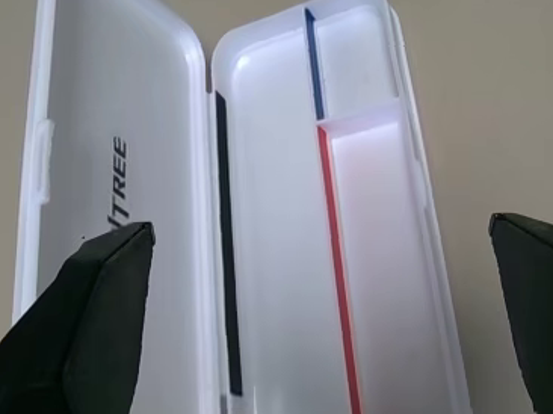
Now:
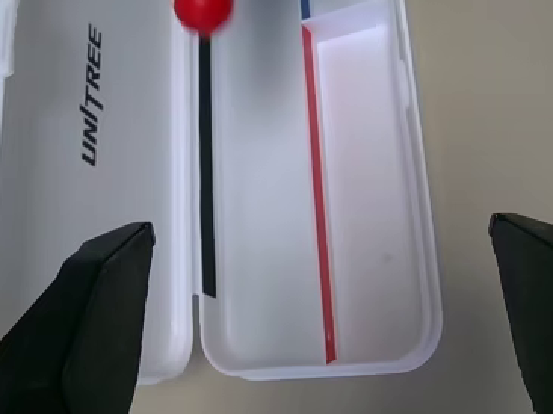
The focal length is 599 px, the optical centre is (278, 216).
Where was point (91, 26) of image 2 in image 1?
[116, 138]
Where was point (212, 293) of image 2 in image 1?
[239, 393]
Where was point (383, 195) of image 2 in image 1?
[405, 293]
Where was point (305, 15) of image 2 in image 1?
[320, 116]
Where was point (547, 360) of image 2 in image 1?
on the gripper
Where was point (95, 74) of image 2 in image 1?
[121, 184]
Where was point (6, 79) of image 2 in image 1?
[43, 206]
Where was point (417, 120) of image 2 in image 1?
[435, 218]
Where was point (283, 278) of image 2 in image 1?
[309, 378]
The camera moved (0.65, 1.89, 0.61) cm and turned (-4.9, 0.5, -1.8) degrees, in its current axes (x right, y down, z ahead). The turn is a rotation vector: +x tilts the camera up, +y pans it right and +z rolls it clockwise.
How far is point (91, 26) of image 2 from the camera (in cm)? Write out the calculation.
Match in image 1: (116, 138)
Lens distortion: small
Corrected for the turn = (116, 138) rotated by (4.9, -0.5, 1.8) degrees = (111, 80)
Shift in y = 80 − 26 = 54 px
Pixels from centre = 80 − 216 = -136 px
Depth = (focal length × move down − pixels from centre × move ahead) / shift = (599 × 1.89 − (-136) × 0.61) / 54 = (1132.11 − (-82.96)) / 54 = 1215.07 / 54 = 22.5 cm
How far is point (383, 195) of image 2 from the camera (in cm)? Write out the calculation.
Match in image 1: (405, 293)
Lens distortion: small
Corrected for the turn = (405, 293) rotated by (4.9, -0.5, 1.8) degrees = (397, 245)
Shift in y = 245 − 195 = 50 px
Pixels from centre = 245 − 216 = 29 px
Depth = (focal length × move down − pixels from centre × move ahead) / shift = (599 × 1.89 − 29 × 0.61) / 50 = (1132.11 − 17.69) / 50 = 1114.42 / 50 = 22.3 cm
